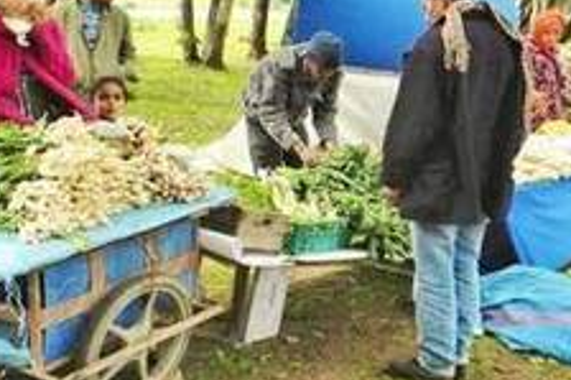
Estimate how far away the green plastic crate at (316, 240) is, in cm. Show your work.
Endpoints: (285, 241), (348, 236)
Actual size ≈ 33.2 cm
Size in the image = √((348 − 285)² + (241 − 236)²) = 63 px
Focal length ≈ 1130 px
Depth = focal length × actual size ÷ size in the image = 1130 × 33.2 ÷ 63 = 595.5 cm
